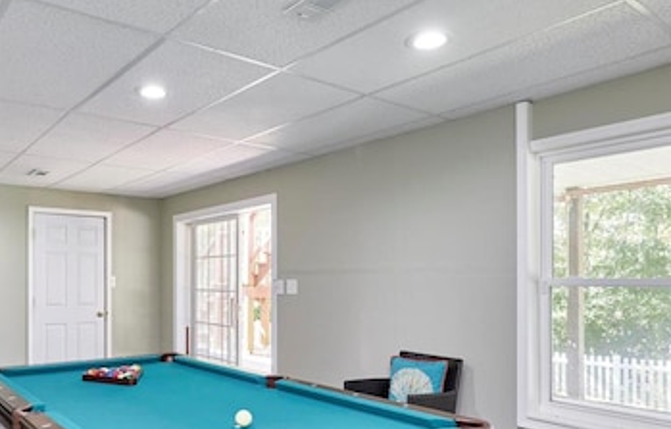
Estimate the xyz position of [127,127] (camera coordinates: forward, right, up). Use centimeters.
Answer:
(357, -137, 56)

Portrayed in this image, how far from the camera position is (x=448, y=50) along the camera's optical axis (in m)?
2.68

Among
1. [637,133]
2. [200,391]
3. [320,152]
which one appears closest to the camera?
[200,391]

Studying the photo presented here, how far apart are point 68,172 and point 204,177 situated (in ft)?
4.17

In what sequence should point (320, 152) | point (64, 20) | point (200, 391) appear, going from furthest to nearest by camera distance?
point (320, 152), point (200, 391), point (64, 20)

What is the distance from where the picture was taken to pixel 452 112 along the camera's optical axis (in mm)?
3612

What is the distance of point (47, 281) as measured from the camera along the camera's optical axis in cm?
556

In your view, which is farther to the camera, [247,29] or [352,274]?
[352,274]

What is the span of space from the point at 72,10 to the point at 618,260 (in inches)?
114

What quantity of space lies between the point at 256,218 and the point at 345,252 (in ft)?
9.68

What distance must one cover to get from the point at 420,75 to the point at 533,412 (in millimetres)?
1937

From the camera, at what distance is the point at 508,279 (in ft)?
11.2

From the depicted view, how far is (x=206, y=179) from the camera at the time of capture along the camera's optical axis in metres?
5.49

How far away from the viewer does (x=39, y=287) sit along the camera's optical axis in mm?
5495

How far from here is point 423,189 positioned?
3888 mm

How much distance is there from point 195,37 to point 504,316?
2.29 meters

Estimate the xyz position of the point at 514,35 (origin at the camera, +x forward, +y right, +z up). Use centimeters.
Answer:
(258, 71, 72)

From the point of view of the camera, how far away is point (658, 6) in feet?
7.92

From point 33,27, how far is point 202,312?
14.5ft

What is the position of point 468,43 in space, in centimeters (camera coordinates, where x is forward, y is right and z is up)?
(262, 53, 71)

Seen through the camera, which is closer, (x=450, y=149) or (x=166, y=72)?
(x=166, y=72)

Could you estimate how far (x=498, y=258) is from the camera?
11.4 feet

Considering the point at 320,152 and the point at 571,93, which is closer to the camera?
the point at 571,93
